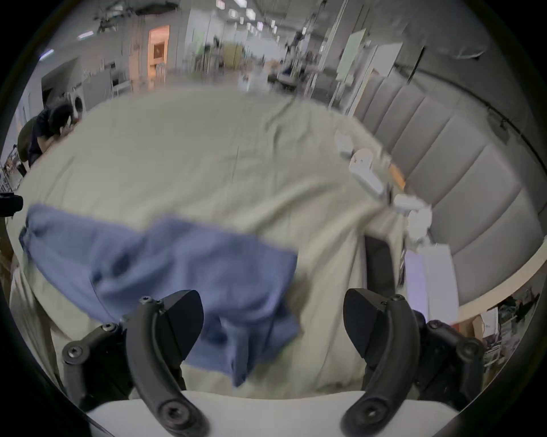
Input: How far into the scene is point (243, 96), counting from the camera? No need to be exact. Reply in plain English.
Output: The camera sees point (243, 96) at a depth of 59 cm.
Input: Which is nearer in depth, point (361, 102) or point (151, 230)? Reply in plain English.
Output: Comparing how far point (361, 102) and point (151, 230) are from the camera, the nearer is point (151, 230).
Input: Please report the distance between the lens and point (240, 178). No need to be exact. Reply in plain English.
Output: Looking through the camera, point (240, 178) is about 28 cm away.
